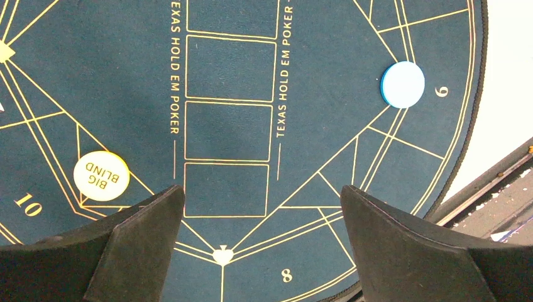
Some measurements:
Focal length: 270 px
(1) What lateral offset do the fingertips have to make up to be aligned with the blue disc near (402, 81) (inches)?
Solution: Right 6 in.
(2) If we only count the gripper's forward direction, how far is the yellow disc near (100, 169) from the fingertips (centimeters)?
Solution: About 8 cm.
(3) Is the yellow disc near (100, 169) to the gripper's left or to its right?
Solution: Left.
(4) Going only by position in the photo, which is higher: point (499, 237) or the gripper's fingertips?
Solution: The gripper's fingertips.
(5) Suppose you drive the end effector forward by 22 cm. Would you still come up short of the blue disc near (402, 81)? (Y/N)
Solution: N.
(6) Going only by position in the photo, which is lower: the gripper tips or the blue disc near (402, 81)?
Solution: The gripper tips.
